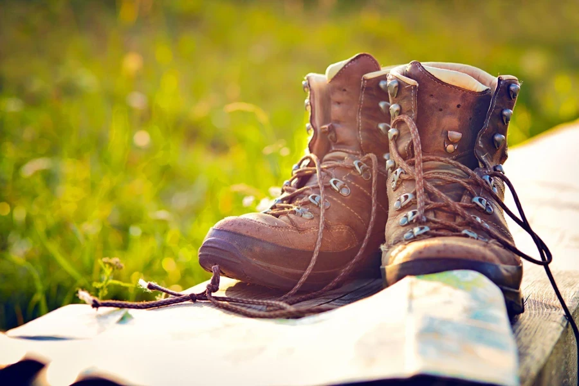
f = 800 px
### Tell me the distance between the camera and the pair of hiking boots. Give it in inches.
29.3 in.

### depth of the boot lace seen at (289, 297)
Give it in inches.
28.9 in.

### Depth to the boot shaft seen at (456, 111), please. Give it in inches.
27.4 in.

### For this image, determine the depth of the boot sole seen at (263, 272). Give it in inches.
28.7 in.

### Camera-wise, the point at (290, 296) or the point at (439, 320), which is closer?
The point at (439, 320).

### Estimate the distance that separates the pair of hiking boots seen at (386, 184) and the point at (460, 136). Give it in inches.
3.5 in.

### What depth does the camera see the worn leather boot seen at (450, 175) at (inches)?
27.1 in.

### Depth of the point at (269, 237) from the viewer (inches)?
28.6 in.

